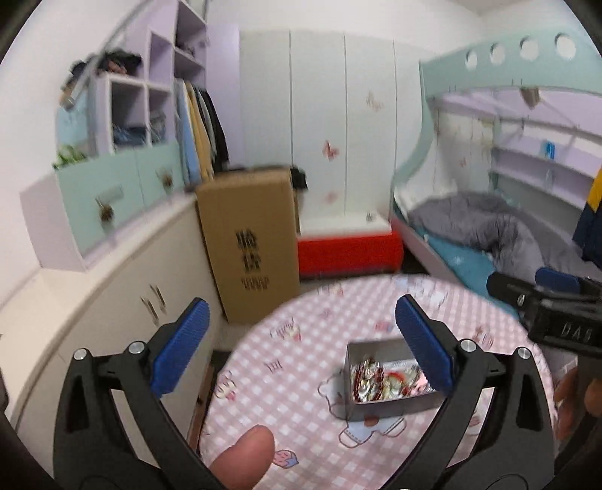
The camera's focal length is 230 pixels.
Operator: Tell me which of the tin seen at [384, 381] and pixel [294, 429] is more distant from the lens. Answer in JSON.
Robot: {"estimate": "tin seen at [384, 381]"}
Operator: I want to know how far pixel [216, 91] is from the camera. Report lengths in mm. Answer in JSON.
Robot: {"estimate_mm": 1294}
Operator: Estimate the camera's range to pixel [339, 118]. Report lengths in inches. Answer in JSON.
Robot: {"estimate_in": 59.5}
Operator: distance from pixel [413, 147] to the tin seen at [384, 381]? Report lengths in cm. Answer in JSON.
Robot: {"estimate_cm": 176.6}
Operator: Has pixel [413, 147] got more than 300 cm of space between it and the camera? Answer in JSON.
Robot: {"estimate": false}
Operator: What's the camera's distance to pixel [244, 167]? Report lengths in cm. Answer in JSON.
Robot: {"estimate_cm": 159.0}
